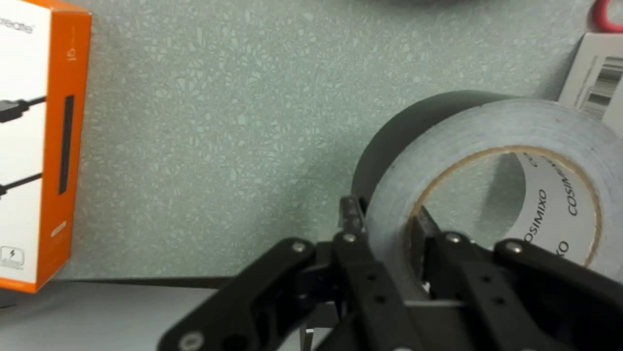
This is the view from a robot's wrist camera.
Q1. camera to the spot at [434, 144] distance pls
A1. 5.4 inches.

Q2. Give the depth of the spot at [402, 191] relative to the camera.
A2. 5.6 inches.

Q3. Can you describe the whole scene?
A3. A dark gripper reaches in from the bottom of the view and grips a roll of grey tape with printed lettering inside its core. On the left is an orange and white box with pictures of cable connectors on it, and at the right edge there is a pale item with a barcode and a bit of something red. Everything is seen over a speckled grey-green surface.

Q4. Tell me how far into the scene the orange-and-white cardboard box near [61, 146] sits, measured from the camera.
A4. 9.2 inches.

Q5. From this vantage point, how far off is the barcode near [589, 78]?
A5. 9.6 inches.

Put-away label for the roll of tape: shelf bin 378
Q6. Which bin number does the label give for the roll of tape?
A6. The roll of tape goes in bin 378.

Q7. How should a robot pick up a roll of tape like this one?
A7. Pinch the wall of the ring firmly, with one finger inside the hole and one outside.

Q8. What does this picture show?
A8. A black gripper is holding a roll of grey tape above a speckled grey-green surface, with an orange and white box off to the left.

